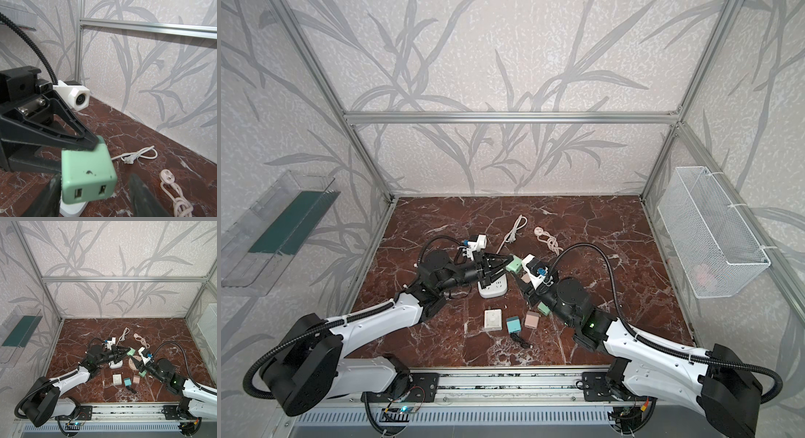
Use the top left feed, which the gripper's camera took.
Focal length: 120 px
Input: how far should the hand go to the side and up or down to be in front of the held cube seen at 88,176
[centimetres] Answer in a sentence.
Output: You'd go 0.3 cm to the left and 0.9 cm up.
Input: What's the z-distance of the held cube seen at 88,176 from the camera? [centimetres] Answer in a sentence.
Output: The depth is 8.6 cm.
